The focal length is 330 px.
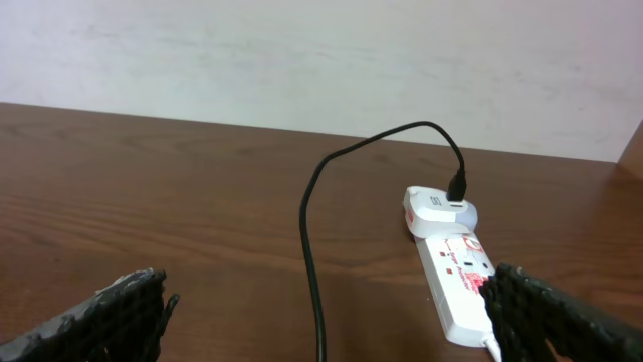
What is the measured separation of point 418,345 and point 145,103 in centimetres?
60.2

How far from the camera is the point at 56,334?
6.4 centimetres

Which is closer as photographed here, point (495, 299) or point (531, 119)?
point (495, 299)

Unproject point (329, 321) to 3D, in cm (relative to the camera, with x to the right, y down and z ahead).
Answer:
(0.9, 12.2, 27.9)

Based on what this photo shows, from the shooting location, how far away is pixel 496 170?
548mm

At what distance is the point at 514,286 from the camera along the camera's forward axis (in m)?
0.083

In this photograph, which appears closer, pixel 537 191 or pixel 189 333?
pixel 189 333

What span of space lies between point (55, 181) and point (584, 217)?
71.9 centimetres

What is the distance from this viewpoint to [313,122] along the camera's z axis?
0.621m

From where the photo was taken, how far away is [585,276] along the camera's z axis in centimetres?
35.5

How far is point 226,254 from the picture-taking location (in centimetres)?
33.6

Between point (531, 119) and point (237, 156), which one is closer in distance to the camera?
point (237, 156)

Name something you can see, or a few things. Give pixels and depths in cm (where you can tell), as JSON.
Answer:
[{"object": "socket", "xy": [457, 282], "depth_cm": 29.7}, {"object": "pale wall", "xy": [322, 60], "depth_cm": 56.4}, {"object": "white adapter", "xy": [437, 209], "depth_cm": 34.0}, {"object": "charger cable", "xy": [304, 232]}]

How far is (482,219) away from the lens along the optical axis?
0.428 metres

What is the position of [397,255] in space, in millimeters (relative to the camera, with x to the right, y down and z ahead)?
(86, 83, 354)

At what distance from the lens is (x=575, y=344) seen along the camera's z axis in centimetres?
6.3

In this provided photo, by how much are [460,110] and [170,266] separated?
535mm

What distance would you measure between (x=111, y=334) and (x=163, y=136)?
545 millimetres
